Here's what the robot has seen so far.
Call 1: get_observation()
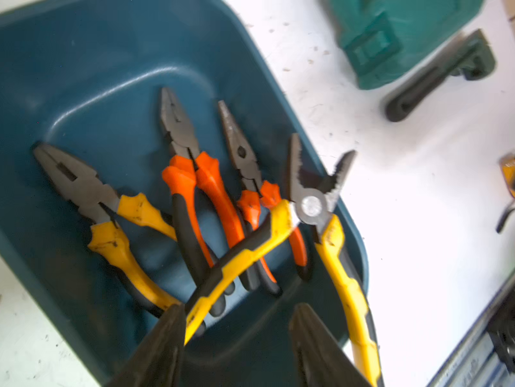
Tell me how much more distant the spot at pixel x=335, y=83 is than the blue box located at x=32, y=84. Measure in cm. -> 12.7 cm
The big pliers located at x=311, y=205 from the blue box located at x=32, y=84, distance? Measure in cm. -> 18.5 cm
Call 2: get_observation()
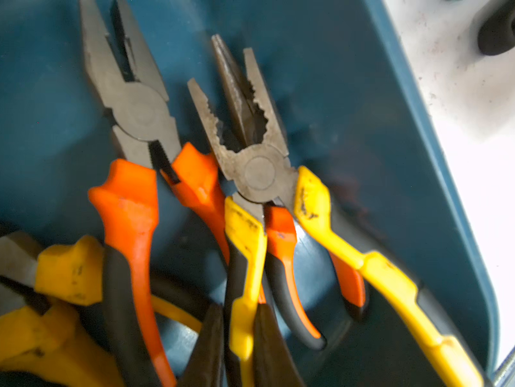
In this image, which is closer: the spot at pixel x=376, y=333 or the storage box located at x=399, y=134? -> the storage box located at x=399, y=134
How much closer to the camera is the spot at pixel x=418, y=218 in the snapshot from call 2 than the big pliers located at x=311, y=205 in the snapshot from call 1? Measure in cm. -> 3.3 cm
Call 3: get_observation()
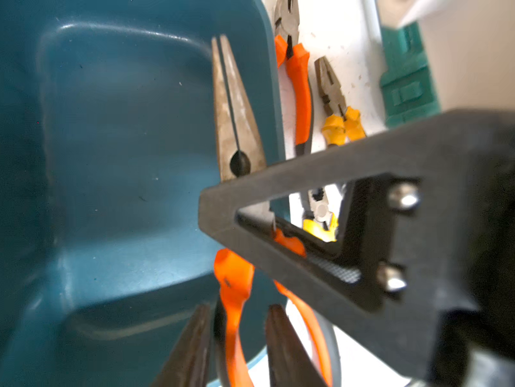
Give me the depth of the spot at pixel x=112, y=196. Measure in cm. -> 15.3 cm
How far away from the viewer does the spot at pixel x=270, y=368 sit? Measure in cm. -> 7.8 cm
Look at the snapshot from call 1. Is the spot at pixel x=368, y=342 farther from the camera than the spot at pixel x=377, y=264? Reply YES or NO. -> NO
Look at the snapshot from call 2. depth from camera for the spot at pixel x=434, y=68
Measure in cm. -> 16.3 cm
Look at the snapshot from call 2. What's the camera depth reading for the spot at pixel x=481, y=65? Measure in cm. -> 18.3 cm
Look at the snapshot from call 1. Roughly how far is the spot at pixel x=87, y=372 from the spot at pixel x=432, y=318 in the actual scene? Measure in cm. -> 35.8 cm
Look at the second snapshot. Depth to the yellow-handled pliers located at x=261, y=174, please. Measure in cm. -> 8.7 cm
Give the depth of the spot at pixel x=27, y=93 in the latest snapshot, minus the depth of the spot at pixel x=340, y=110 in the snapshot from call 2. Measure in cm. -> 4.0 cm
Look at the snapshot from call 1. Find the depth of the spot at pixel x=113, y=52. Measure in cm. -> 13.8 cm
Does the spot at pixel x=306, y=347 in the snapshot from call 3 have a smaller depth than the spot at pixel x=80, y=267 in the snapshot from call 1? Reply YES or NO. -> NO
